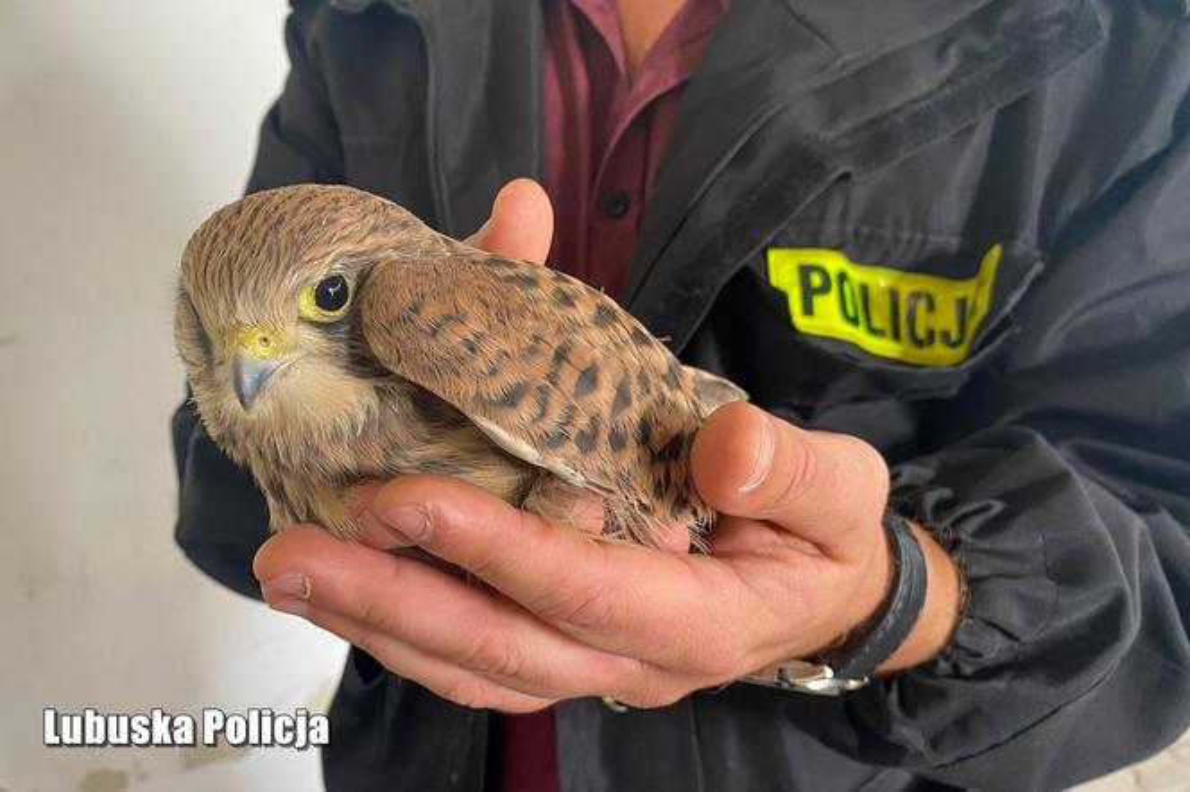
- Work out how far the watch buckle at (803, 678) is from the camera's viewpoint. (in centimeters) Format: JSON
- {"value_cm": 36.5}
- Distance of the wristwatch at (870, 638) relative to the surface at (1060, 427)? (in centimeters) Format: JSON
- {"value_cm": 10.5}
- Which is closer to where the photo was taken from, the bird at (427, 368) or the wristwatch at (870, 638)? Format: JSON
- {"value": "bird"}
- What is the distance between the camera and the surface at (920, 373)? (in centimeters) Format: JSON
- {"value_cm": 39.7}
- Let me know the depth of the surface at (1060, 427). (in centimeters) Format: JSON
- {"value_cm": 40.2}
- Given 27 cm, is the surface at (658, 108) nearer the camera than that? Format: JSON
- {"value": false}
